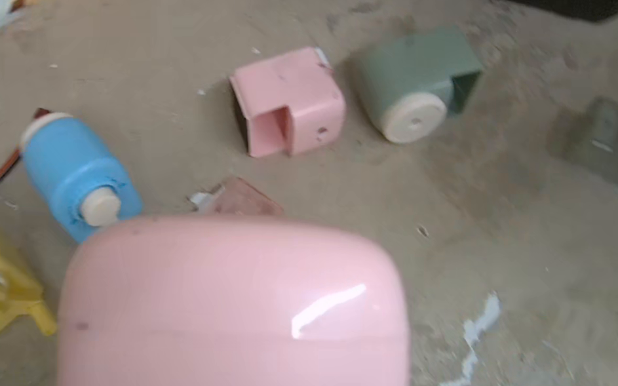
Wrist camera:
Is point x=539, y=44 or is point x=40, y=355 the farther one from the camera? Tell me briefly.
Of point x=539, y=44 and point x=40, y=355, the one sitting further away is point x=539, y=44.
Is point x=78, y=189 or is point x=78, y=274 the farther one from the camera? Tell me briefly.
Of point x=78, y=189 and point x=78, y=274, the one sitting further away is point x=78, y=189.
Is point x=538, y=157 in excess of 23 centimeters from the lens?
yep
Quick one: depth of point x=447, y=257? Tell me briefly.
The distance between the lens and point x=447, y=257 is 35.1 centimeters.
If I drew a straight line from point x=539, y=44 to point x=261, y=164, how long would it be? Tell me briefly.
Between point x=539, y=44 and point x=261, y=164, the distance is 28.9 centimeters.
